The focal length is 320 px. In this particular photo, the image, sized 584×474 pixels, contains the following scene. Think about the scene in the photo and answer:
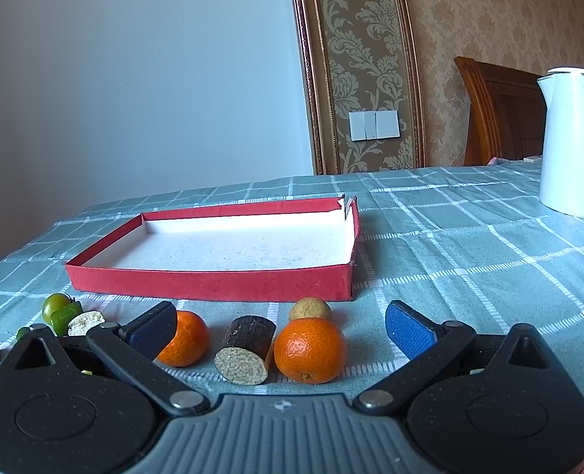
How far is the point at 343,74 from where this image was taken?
869 millimetres

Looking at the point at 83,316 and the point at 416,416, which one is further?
the point at 83,316

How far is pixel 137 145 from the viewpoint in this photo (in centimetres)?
87.0

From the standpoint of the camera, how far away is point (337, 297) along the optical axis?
0.26 m

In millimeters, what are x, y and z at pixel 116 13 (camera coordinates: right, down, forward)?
(-543, -697, 715)

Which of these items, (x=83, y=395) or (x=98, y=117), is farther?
(x=98, y=117)

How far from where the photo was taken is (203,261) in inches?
14.28

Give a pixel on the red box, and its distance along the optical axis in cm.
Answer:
(216,282), 26.8 cm

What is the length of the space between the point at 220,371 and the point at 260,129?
853 millimetres

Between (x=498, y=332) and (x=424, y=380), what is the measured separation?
184mm

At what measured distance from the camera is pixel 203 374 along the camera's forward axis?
199 mm

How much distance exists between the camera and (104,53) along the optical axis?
751 mm

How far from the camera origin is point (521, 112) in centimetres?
101.8

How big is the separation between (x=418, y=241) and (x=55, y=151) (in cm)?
104.3

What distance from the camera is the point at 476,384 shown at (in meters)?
0.06

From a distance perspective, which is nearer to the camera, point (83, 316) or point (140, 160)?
point (83, 316)

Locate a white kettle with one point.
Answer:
(578, 142)

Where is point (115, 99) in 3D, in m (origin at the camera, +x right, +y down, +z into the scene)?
(-0.532, -0.414, 0.810)

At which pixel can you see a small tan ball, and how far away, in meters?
(310, 309), 0.223 meters

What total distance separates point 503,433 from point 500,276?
0.27 meters
